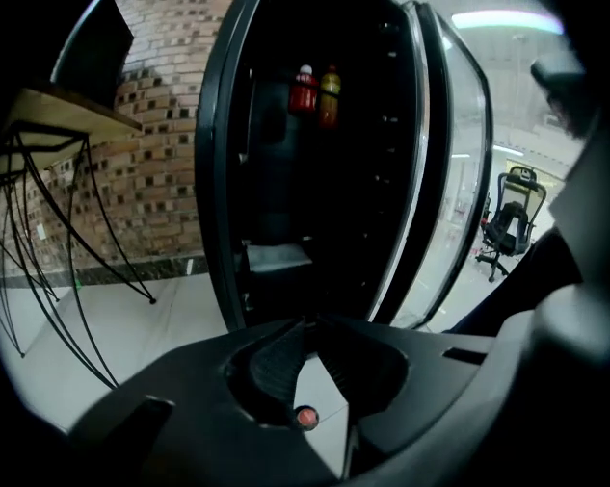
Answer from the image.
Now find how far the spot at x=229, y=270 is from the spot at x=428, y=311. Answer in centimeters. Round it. It's about 76 centimeters.
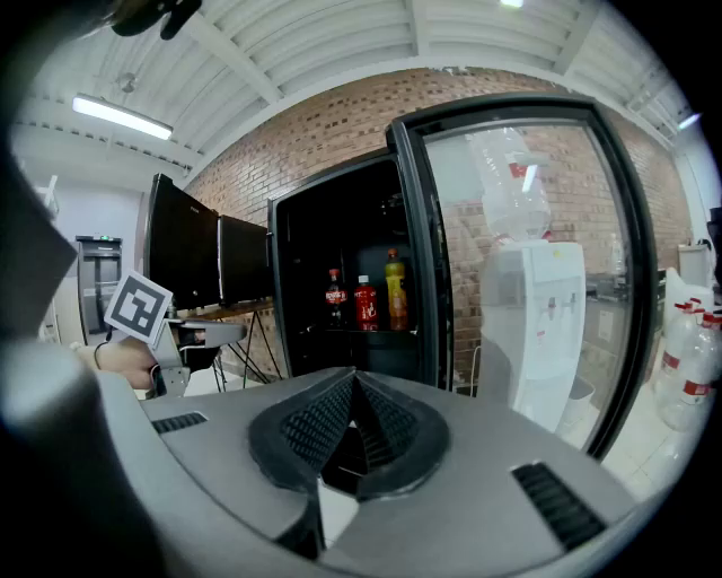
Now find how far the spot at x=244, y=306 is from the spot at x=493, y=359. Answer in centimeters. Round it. It's about 113 centimeters.
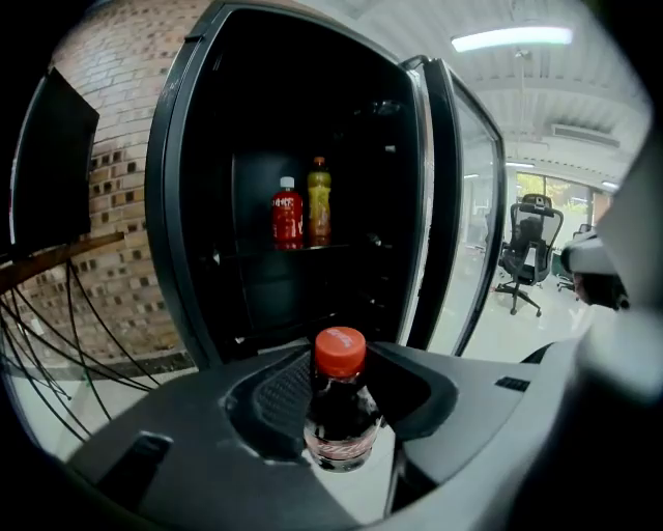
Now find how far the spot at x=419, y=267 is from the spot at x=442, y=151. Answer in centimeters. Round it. It's about 21 centimeters.
